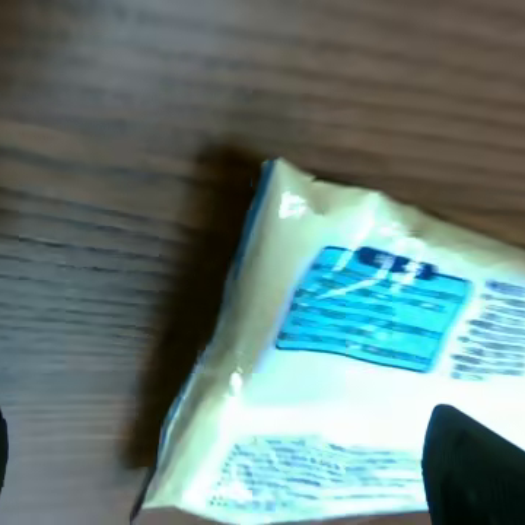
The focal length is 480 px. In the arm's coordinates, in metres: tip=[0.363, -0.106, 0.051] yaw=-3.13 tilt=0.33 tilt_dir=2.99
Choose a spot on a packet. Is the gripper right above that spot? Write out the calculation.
Packet: pixel (395, 315)
Spot straight below the gripper: (140, 278)
Error right in the picture ≈ 0.081 m
Error up in the picture ≈ -0.016 m
Picture right, in the arm's axes = (cos(yaw), sin(yaw)) = (cos(-3.13), sin(-3.13)) = (-1.000, -0.012)
Picture up, in the arm's axes = (-sin(yaw), cos(yaw)) = (0.012, -1.000)
Move = error right × picture right + error up × picture up = 0.081 × (-1.000, -0.012) + (-0.016) × (0.012, -1.000) = (-0.081, 0.015) m
Target = tip + move = (0.363, -0.106) + (-0.081, 0.015) = (0.282, -0.091) m
Length of the move = √((-0.081)² + 0.015²) = 0.082 m
Lined up (within 0.02 m)? 0.082 ≥ 0.02, so no
